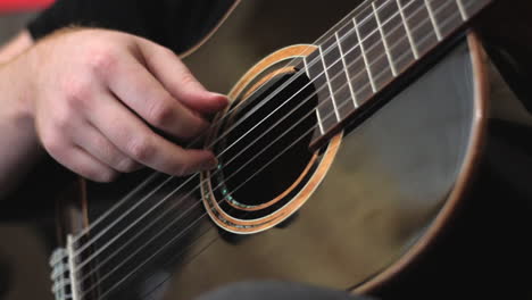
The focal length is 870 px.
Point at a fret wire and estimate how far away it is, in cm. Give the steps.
Pixel: (346, 71)
Edges: (335, 32), (356, 107)
Apparent span = sqrt((356 - 335)^2 + (107 - 32)^2) = 78 px
Physical span: about 5.2 cm
Depth = focal length * physical span / apparent span = 870 * 5.2 / 78 = 58.0 cm
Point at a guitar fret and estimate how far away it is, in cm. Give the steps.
Pixel: (355, 64)
Edges: (346, 25), (363, 102)
Apparent span = sqrt((363 - 346)^2 + (102 - 25)^2) = 79 px
Physical span: about 5.4 cm
Depth = focal length * physical span / apparent span = 870 * 5.4 / 79 = 59.5 cm
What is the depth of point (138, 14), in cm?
89.5
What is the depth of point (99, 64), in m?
0.677
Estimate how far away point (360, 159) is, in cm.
57.8
